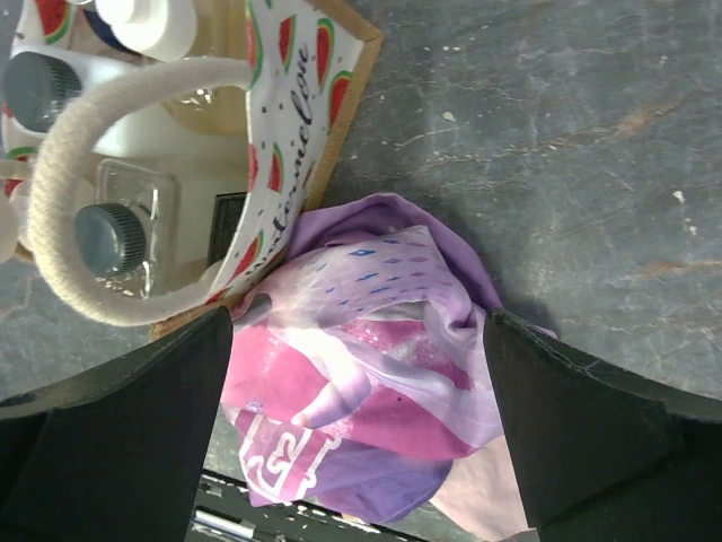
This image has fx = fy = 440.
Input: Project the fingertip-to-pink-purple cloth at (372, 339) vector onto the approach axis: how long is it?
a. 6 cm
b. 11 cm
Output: a
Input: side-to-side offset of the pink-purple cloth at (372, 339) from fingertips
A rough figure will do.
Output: 1 cm to the right.
